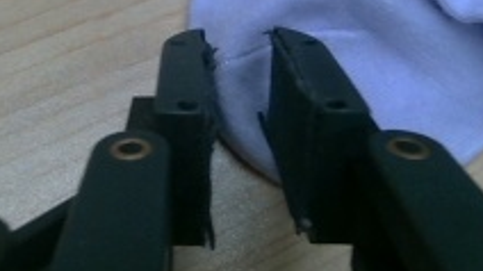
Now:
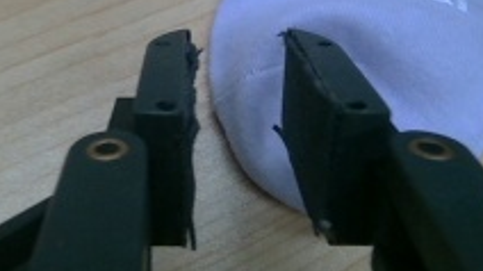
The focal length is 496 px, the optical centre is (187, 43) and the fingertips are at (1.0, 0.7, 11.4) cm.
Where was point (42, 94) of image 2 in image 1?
[38, 83]
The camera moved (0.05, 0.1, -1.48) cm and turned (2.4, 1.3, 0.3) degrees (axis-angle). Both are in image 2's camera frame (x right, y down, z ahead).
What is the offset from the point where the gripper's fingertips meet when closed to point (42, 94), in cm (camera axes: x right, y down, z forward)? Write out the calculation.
Same point in image 1: (38, 83)
Lens distortion: small
With the camera's turn undone = (38, 83) rotated by (-2.4, -1.3, -0.3) degrees = (25, 105)
Shift in x = 25 - 42 = -17 px
Pixels from centre = 25 - 187 = -162 px
Depth = (focal length * move right - pixels from centre * move ahead) / shift = (496 * 0.05 - (-162) * (-1.48)) / (-17) = (24.8 - 239.76) / (-17) = -214.96 / (-17) = 12.6 cm
Right of the camera = (x - centre x) * depth / focal length = (42 - 187) * 12.6 / 496 = -3.7 cm
Down from the camera = (y - centre y) * depth / focal length = (94 - 43) * 12.6 / 496 = 1.3 cm
From the fingertips = (right, down, depth) - fingertips = (-3.7, 1.3, 12.6) - (1.0, 0.7, 11.4) = (-4.7, 0.6, 1.2) cm
Is that point where the fingertips would close? maybe
